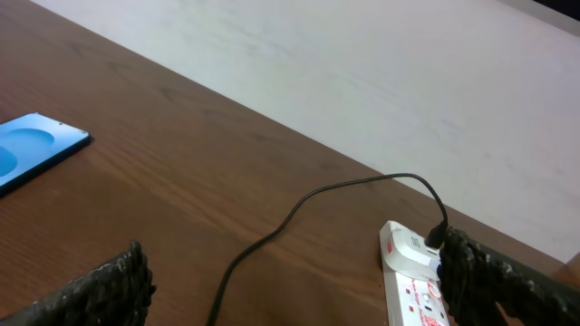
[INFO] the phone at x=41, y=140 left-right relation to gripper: left
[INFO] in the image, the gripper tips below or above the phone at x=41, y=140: below
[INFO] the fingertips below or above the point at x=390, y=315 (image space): above
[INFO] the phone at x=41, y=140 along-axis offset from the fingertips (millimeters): 221
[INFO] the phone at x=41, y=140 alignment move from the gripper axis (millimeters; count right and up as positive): -267, -39
